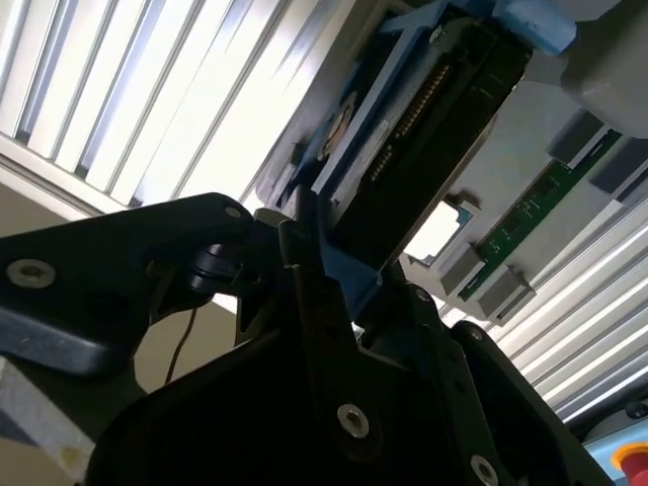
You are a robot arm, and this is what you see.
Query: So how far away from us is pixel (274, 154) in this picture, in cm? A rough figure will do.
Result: 26
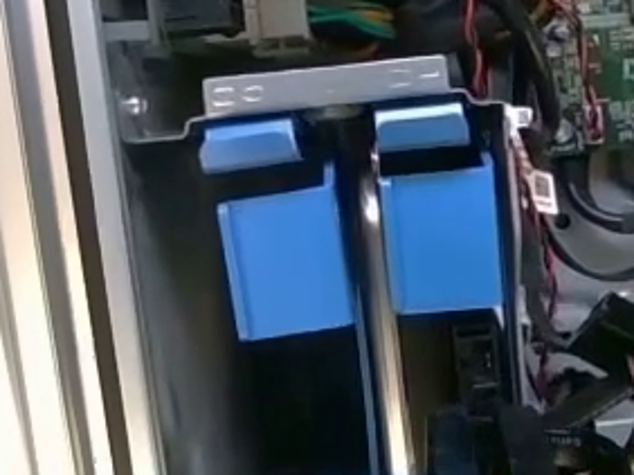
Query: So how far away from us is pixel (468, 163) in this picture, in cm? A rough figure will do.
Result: 16
